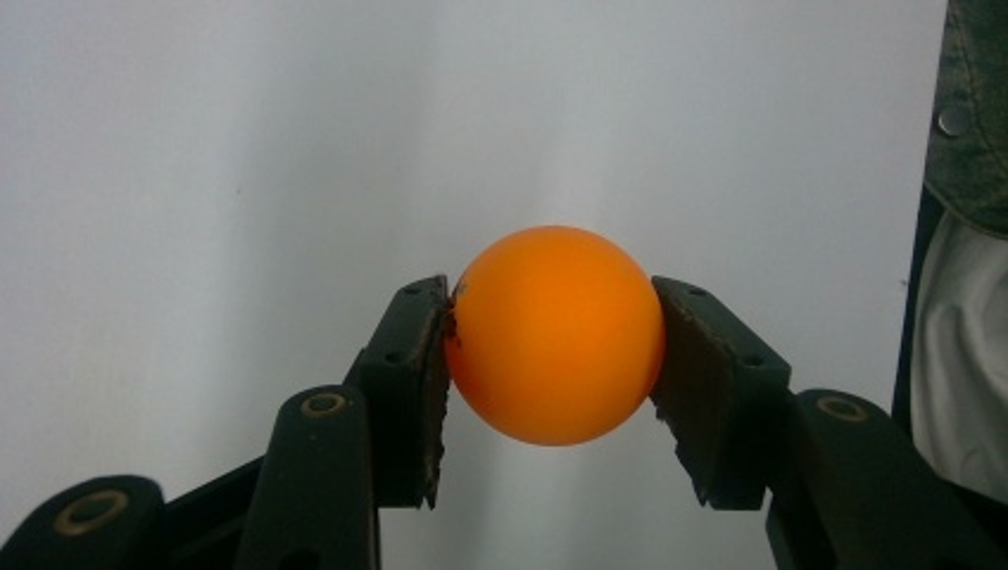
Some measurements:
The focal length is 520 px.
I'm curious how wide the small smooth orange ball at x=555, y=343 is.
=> Looks like 3.3 cm.
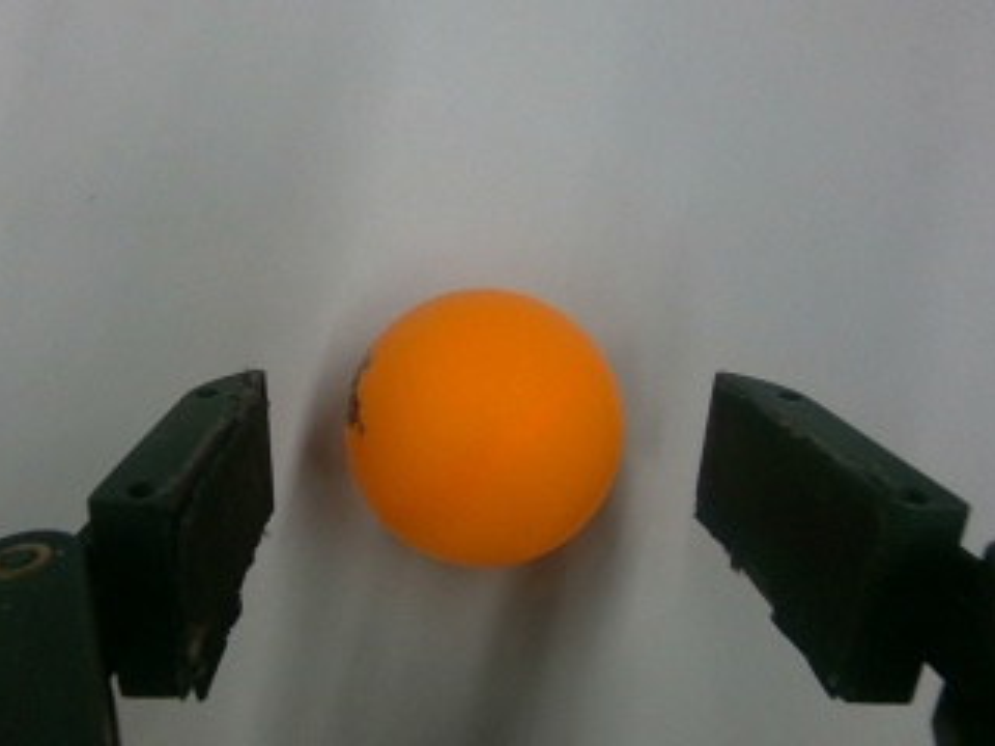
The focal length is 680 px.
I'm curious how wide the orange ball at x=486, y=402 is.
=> Looks like 3.7 cm.
